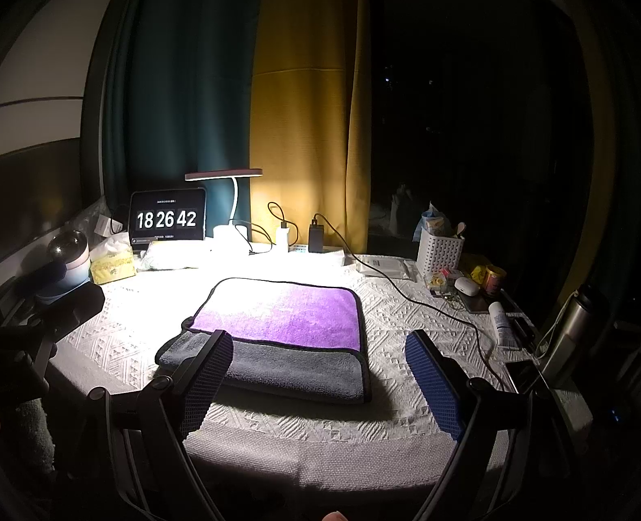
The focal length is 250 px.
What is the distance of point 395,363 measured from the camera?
0.344 metres

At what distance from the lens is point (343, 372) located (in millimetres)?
310

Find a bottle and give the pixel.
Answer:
(570, 334)

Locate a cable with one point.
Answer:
(417, 302)

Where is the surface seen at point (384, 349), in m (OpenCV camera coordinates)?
(0.103, 0.142, 0.374)

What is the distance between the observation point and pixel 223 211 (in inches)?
26.37

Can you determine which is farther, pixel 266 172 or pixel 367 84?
pixel 266 172

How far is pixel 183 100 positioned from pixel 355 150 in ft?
1.775

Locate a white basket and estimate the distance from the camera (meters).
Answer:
[440, 253], 0.575 meters

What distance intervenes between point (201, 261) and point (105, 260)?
25.5 cm

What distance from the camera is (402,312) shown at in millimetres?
470

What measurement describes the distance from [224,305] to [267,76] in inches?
21.63

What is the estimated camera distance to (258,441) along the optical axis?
0.220 meters

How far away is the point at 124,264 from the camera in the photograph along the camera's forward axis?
1.515ft

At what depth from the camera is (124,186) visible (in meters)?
0.614

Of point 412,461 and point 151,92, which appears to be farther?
point 151,92

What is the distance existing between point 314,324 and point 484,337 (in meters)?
0.326

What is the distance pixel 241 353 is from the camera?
0.333 m

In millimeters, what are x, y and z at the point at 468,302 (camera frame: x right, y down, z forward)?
(331, 94, 482)

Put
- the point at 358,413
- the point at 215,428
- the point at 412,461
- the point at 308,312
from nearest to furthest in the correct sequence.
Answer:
the point at 412,461 → the point at 215,428 → the point at 358,413 → the point at 308,312
